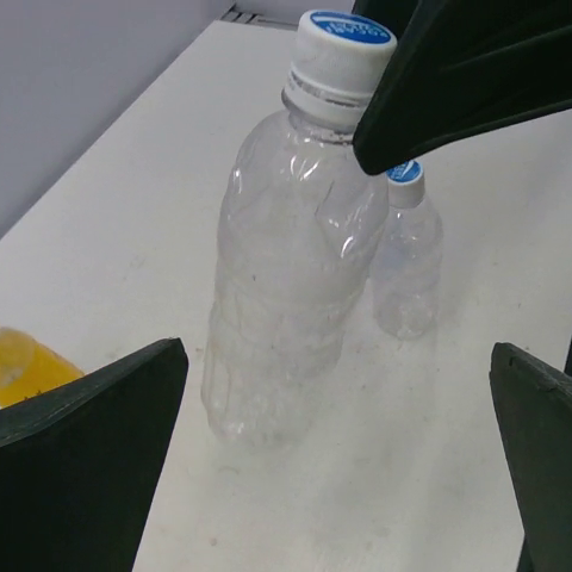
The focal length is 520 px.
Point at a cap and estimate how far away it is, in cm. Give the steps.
Location: (343, 47)
Endpoints: (294, 45), (376, 85)
Size in pixels = √((376 - 294)² + (85 - 45)²) = 91 px
Physical size ≈ 2.5 cm
Distance = focal length · physical size / size in pixels = 520 · 2.5 / 91 = 14.3 cm
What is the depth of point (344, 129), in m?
0.152
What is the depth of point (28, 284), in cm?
62.1
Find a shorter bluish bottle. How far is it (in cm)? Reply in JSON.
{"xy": [410, 249], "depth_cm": 40.1}
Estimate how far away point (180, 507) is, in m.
0.458
